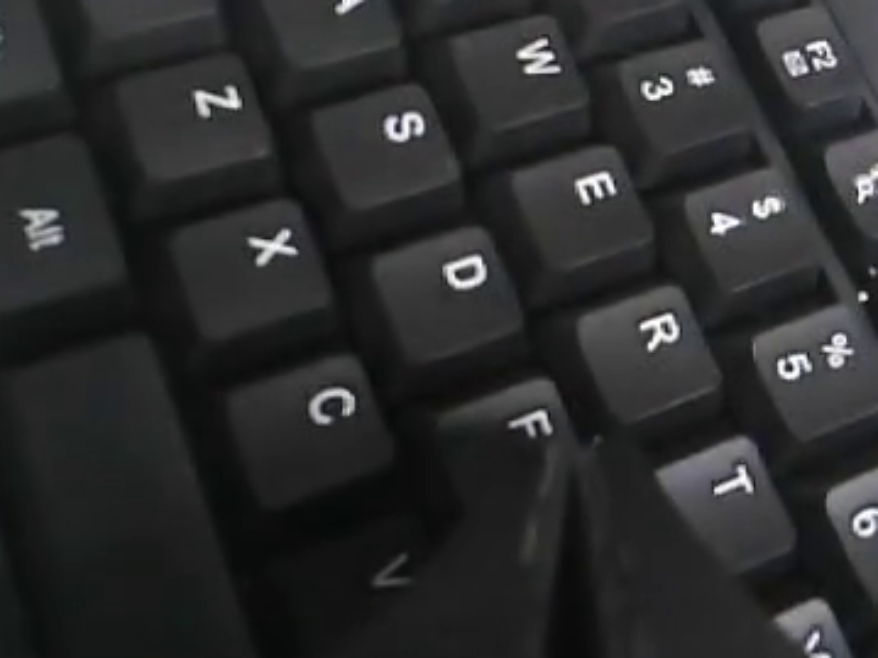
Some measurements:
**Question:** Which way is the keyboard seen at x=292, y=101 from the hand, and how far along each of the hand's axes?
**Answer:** Left: 3.2 cm, up: 4.1 cm and forward: 3.9 cm.

